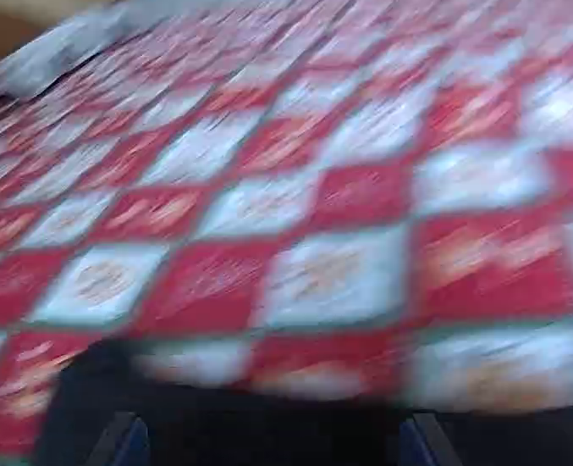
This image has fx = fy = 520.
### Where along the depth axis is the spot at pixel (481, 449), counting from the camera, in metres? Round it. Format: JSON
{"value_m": 0.18}

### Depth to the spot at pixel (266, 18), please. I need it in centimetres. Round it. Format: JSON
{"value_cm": 115}

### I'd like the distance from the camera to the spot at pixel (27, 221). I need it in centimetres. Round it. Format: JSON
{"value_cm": 49}

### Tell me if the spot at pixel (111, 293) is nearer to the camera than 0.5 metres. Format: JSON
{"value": true}

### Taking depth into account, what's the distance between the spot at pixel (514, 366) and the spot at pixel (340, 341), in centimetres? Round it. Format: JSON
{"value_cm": 9}

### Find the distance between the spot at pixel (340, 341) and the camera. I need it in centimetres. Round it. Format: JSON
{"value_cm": 26}

